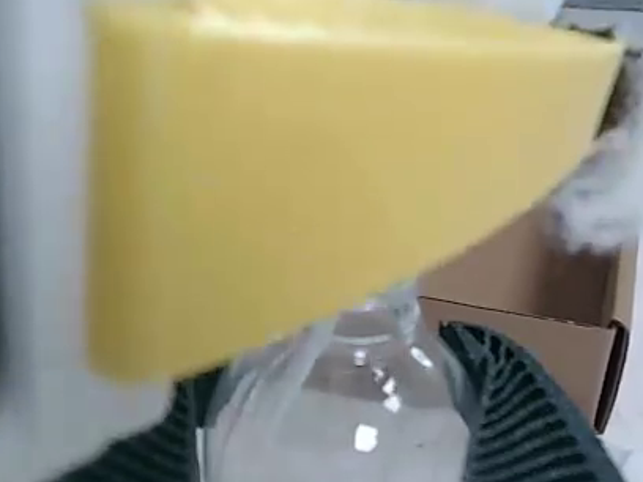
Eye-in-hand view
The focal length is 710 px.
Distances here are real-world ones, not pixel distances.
The segment joining pixel (x=541, y=248) and pixel (x=256, y=389) has a length of 8 in.
The camera is separated from pixel (x=297, y=448) by 4 in.
Pixel (x=402, y=388) and pixel (x=538, y=444) sit about 1 in from each other.
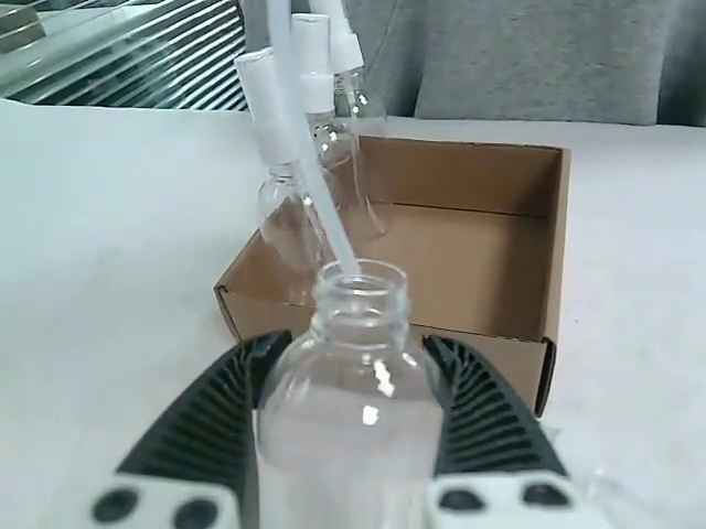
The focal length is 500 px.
The segment joining pixel (x=376, y=20) and the cardboard box seen at (x=485, y=248) has a length of 10 in.
The camera is separated from the cardboard box seen at (x=485, y=248) by 12 in.
Pixel (x=156, y=159) and pixel (x=322, y=411) sit about 16 in from each other.
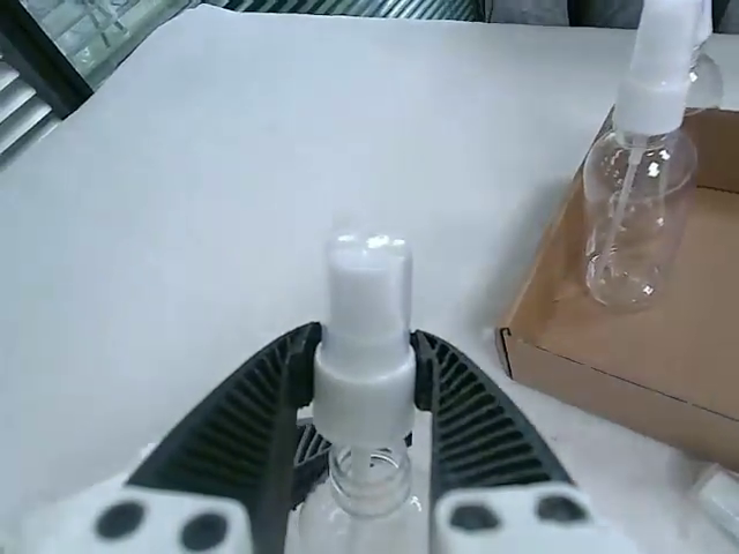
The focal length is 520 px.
The segment joining pixel (x=514, y=442) and pixel (x=716, y=387) has a length of 8 in.
The camera is separated from pixel (x=514, y=442) by 4 in.
Pixel (x=281, y=42) and pixel (x=479, y=401) sit about 23 in from each other.
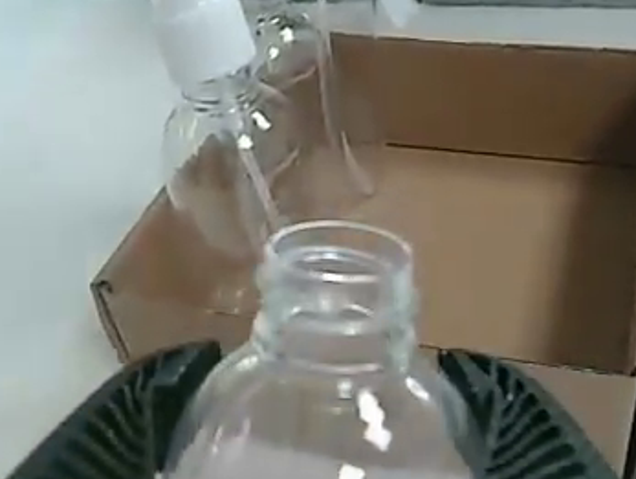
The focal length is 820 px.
The segment joining pixel (x=369, y=96) and pixel (x=48, y=189) has a length of 6 in.
The camera is separated from pixel (x=44, y=178) by 15 in.
The cardboard box seen at (x=543, y=103) and pixel (x=81, y=204) sit about 8 in from each other.
